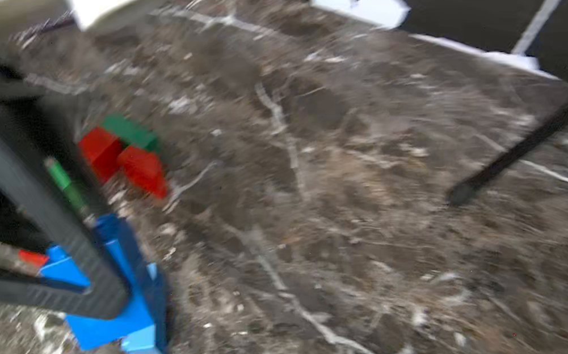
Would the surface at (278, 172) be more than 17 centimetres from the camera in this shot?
Yes
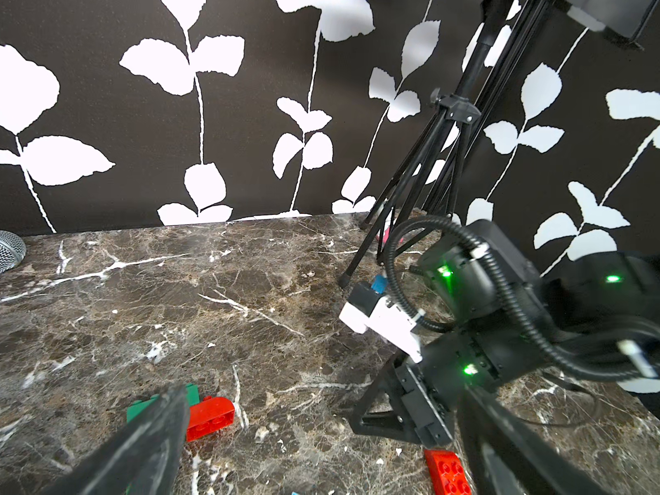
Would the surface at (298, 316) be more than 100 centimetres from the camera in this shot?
No
